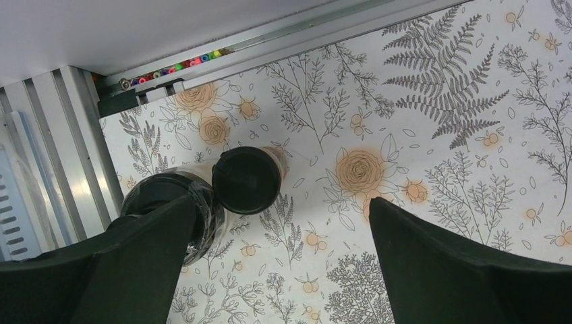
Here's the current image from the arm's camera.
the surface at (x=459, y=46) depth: 10.1 inches
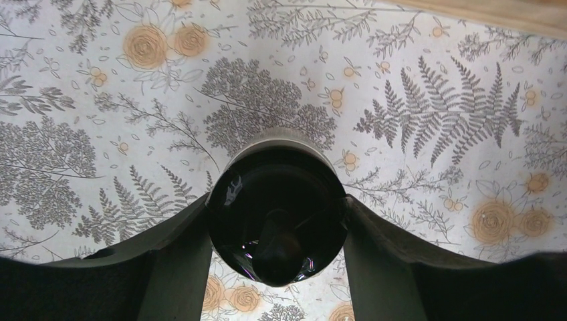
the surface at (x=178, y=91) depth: 10.3 inches
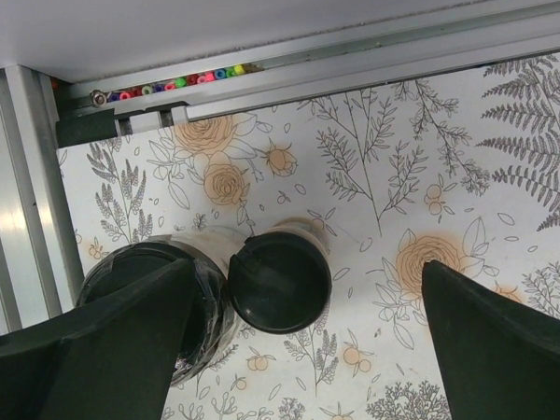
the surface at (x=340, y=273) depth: 10.1 inches
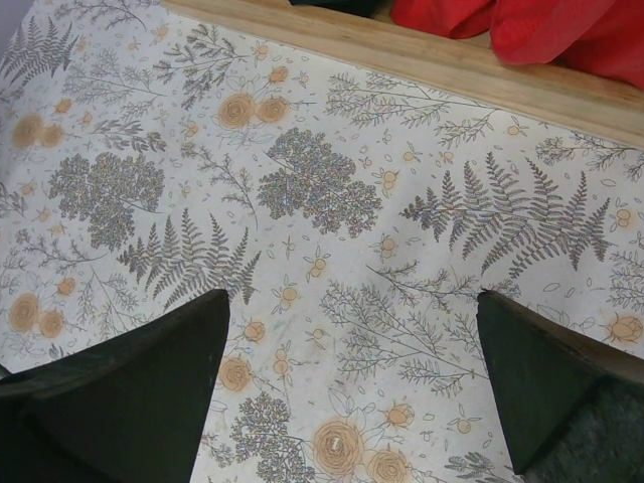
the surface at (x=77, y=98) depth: 20.7 inches
